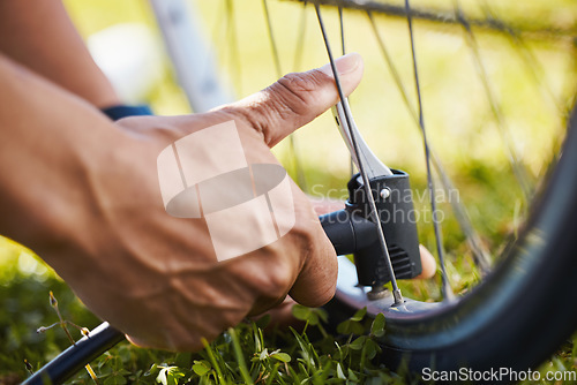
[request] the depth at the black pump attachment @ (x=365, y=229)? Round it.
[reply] around 16 inches
